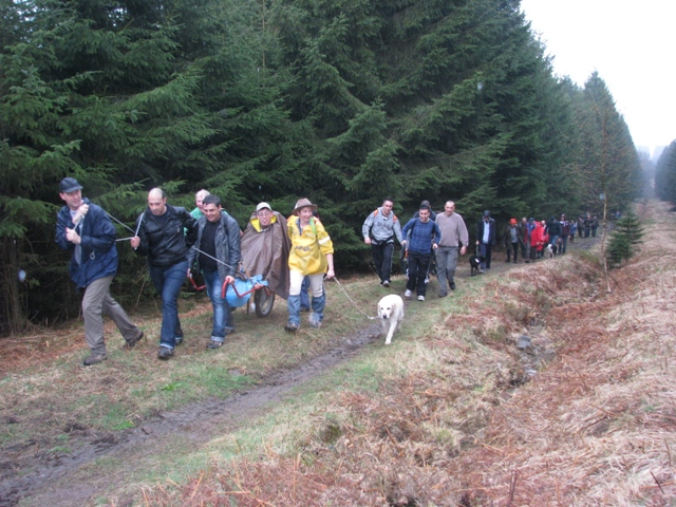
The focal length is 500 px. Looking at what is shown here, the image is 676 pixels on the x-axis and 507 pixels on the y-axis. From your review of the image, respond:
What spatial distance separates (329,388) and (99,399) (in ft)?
8.26

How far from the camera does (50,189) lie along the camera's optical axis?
29.7 ft

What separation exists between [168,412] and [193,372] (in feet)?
2.79

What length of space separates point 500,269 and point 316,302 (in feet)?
37.7

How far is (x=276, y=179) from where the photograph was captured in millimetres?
13891

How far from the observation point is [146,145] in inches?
388

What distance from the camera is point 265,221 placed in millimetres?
8148

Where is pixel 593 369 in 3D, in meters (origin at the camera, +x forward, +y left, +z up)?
(6.56, -3.32, -1.50)

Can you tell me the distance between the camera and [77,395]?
5441 mm

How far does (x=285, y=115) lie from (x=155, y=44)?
4.21m

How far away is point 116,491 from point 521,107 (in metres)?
24.5

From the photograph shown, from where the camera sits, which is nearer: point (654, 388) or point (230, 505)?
point (230, 505)

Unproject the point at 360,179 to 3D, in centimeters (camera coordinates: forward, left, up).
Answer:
(1470, -66, 217)

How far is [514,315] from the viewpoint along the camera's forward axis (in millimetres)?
10578

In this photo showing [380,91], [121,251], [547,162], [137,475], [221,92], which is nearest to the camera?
[137,475]

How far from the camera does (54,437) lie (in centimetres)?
473

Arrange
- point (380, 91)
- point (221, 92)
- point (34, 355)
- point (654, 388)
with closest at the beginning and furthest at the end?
1. point (654, 388)
2. point (34, 355)
3. point (221, 92)
4. point (380, 91)

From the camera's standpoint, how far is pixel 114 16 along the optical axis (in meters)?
10.4

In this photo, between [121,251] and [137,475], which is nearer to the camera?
[137,475]

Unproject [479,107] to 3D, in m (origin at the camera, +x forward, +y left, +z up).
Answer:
(20.14, -5.63, 5.84)

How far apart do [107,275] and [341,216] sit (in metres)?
10.2

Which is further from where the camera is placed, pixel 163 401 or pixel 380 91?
pixel 380 91

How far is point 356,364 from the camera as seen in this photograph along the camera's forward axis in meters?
6.82
